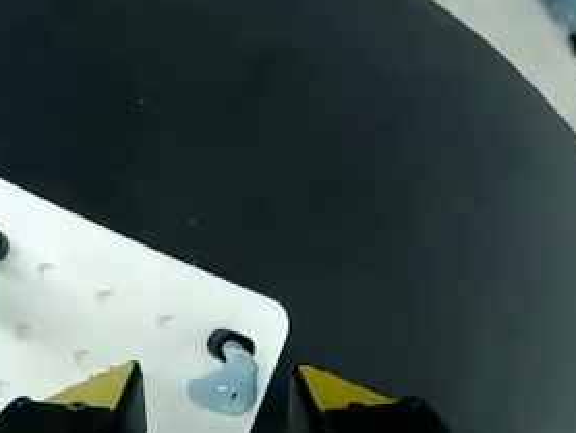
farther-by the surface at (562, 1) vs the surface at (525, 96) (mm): 1604
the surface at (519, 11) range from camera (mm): 1735
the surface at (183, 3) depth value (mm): 156
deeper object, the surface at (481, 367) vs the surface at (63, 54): surface at (481, 367)
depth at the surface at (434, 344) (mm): 183
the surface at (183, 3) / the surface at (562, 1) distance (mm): 2569
